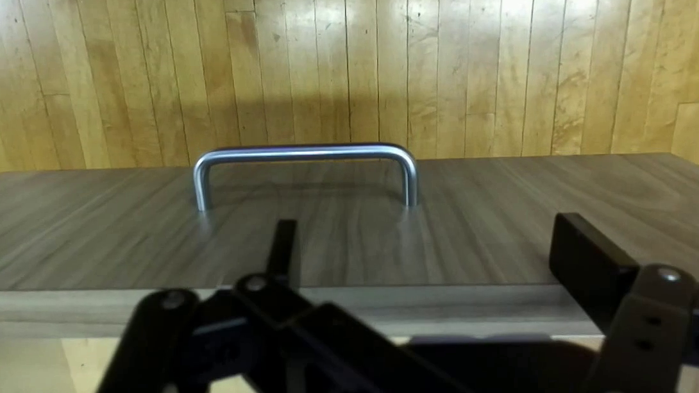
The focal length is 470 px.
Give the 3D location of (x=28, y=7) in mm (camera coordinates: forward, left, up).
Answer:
(891, 630, 371)

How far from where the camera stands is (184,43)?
90.7 cm

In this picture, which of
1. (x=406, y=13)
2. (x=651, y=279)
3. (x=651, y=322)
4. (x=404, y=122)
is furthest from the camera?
(x=404, y=122)

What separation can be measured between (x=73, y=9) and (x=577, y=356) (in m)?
1.066

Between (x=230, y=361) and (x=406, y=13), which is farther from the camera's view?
(x=406, y=13)

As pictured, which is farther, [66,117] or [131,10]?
[66,117]

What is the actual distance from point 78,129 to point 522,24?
36.31 inches

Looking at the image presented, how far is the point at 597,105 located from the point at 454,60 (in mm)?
297

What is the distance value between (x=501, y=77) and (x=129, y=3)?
2.416 feet

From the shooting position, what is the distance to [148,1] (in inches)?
34.72

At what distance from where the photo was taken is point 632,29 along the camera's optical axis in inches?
34.67

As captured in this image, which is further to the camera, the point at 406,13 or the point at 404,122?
the point at 404,122

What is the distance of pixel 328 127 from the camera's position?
95.8 centimetres

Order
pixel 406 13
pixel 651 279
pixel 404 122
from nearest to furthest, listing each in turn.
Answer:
pixel 651 279 < pixel 406 13 < pixel 404 122

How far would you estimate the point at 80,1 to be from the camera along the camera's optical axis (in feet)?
2.903

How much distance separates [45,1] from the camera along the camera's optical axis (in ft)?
2.909

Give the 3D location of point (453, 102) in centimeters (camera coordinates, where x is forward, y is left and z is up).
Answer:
(93.6, -20.6, 18.7)

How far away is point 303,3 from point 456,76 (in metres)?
0.328

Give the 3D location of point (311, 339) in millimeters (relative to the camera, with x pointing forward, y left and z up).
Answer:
(87, 7, -26)

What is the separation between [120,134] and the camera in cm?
97.3

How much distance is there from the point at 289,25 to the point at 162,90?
292 mm

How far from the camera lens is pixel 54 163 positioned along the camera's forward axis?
3.277 ft

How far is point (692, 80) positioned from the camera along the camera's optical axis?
0.910 m
